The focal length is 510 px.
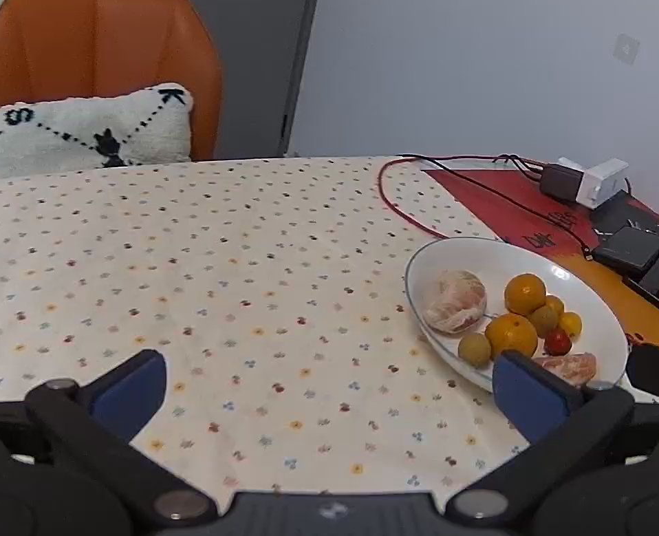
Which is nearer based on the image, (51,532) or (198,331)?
(51,532)

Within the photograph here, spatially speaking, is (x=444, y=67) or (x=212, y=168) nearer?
(x=212, y=168)

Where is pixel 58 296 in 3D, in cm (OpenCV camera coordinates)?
(-20.8, 2.4, 35.4)

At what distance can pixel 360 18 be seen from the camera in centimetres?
159.0

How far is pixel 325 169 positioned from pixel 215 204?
0.175m

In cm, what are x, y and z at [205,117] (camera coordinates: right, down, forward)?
(-23.2, -27.8, 90.3)

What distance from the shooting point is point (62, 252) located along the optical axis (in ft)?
1.302

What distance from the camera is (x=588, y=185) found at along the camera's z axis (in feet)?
2.168

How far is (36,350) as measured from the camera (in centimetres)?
30.7

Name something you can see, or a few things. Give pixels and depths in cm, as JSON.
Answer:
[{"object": "fruit plate", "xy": [607, 318], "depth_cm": 41.6}]

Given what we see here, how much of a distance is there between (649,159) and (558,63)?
0.997ft

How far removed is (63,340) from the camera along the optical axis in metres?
0.322

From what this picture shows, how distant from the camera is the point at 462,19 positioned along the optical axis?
1.195 meters

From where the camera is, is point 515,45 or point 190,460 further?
point 515,45

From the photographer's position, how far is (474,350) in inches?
14.50

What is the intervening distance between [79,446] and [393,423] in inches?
10.99

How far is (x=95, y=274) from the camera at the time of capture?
1.263ft

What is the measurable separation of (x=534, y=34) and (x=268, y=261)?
0.921 metres
